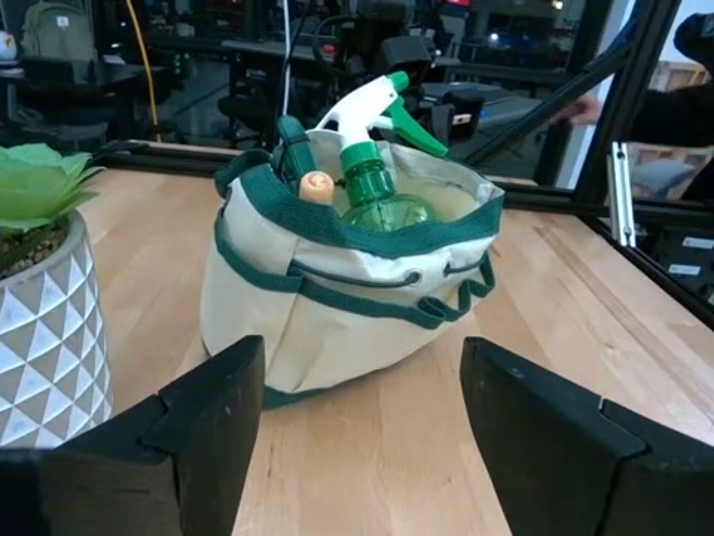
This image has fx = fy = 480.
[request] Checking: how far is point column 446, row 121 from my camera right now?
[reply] 20.8in
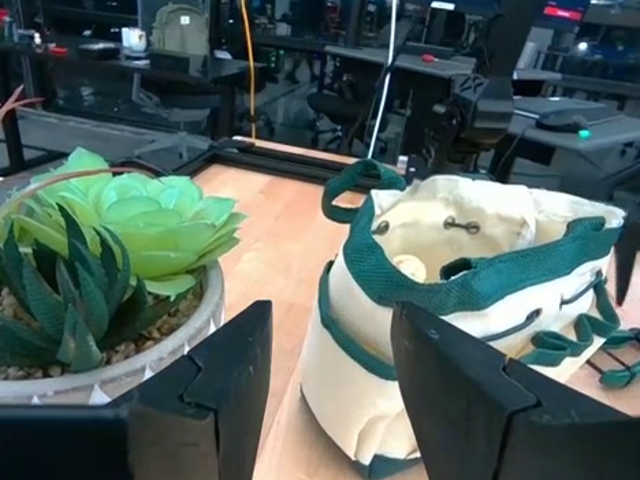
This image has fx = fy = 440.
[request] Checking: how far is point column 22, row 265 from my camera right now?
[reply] 5.3in
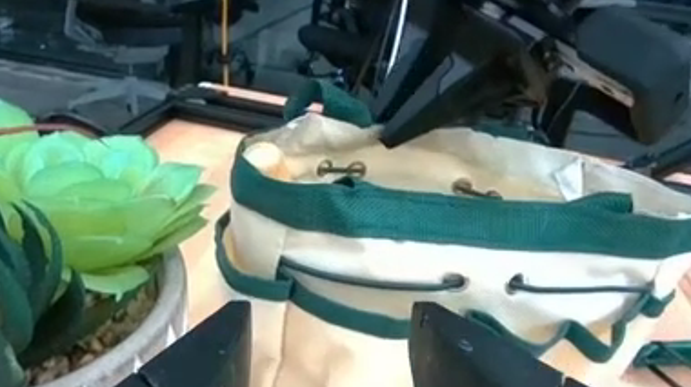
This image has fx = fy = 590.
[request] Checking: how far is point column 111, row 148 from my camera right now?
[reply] 8.0in
